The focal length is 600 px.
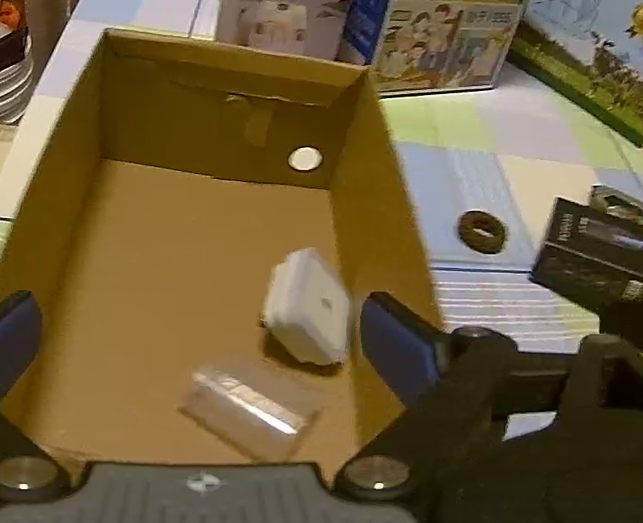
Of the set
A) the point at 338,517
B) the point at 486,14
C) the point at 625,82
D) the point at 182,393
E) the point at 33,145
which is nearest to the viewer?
the point at 338,517

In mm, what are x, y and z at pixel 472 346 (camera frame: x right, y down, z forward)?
(27, 16, 105)

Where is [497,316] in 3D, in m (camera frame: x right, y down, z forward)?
(0.149, 0.050, 0.492)

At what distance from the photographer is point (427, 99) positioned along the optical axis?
70.6 cm

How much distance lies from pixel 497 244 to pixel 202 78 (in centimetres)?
30.3

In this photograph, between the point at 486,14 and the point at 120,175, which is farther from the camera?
the point at 486,14

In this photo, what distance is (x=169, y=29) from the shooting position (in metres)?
0.675

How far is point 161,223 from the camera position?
1.524ft

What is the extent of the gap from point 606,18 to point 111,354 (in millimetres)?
733

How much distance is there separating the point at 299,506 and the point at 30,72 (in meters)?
1.270

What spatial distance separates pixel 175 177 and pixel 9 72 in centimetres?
77.7

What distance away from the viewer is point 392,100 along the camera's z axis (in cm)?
68.2

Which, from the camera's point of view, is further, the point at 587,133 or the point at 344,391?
the point at 587,133

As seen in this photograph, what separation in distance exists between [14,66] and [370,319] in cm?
115.8

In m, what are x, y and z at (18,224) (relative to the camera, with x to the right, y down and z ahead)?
(-0.148, -0.015, 0.267)

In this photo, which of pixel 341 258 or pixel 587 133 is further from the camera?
pixel 587 133

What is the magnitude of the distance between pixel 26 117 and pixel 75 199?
0.530ft

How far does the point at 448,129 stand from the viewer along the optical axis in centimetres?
66.8

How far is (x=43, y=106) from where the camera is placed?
51.9 cm

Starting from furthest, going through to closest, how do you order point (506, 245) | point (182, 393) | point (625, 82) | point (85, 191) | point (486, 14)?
point (625, 82), point (486, 14), point (506, 245), point (85, 191), point (182, 393)

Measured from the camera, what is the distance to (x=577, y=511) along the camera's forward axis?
59 millimetres

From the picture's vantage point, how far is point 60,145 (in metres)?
0.334

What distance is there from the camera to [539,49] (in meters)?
0.798
